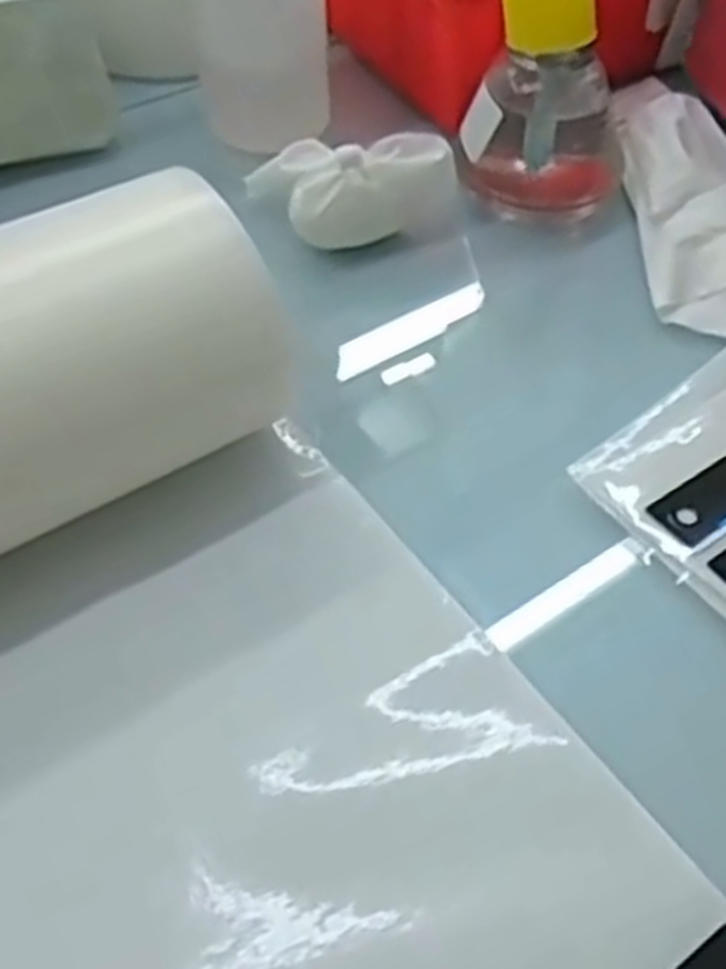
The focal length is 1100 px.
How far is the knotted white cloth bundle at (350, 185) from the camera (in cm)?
50.1
